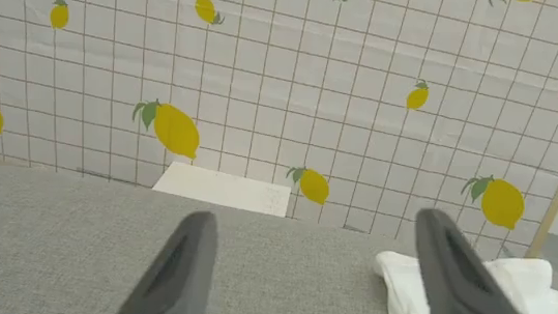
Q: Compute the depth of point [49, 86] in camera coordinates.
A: ~907 mm.
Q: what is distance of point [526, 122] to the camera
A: ~843 mm.
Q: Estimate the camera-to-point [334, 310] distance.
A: ~300 mm.
